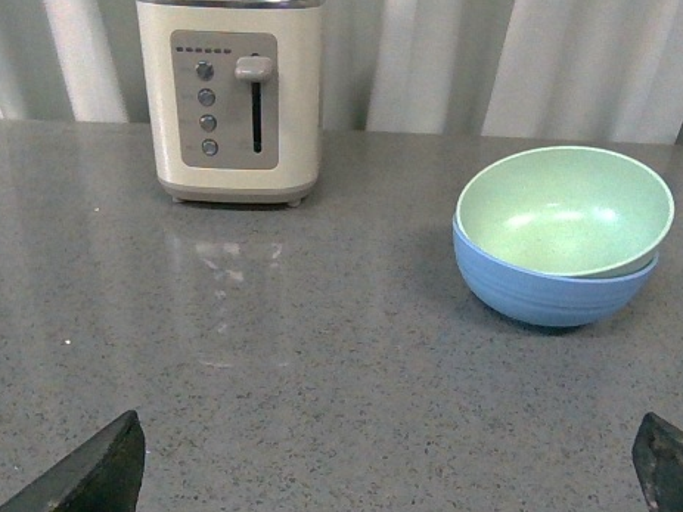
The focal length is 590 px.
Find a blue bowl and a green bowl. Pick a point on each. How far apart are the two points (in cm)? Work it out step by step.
Blue bowl: at (530, 297), depth ≈ 36.0 cm
Green bowl: at (562, 211), depth ≈ 44.1 cm
Offset across the image ≈ 8.4 cm
Depth offset = 44.1 − 36.0 = 8.1 cm
Straight-line distance = √(offset across the image² + depth offset²) = √(8.4² + 8.1²) = 11.7 cm
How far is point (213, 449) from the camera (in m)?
0.294
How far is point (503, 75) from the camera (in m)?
0.738
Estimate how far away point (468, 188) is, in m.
0.413
